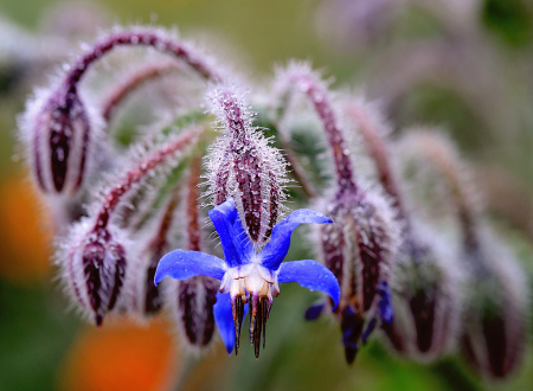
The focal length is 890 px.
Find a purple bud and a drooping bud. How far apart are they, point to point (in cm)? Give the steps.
Purple bud: at (196, 288), depth ≈ 11.1 cm
Drooping bud: at (353, 220), depth ≈ 11.0 cm
Difference in the image plane ≈ 2.1 cm
Depth difference = 11.1 - 11.0 = 0.1 cm
Total distance = sqrt(difference in the image plane^2 + depth difference^2) = sqrt(2.1^2 + 0.1^2) = 2.1 cm
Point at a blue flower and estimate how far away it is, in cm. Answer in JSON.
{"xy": [249, 271], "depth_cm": 9.5}
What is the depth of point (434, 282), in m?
0.127
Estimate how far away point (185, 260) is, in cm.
9.4
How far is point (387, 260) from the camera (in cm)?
11.1
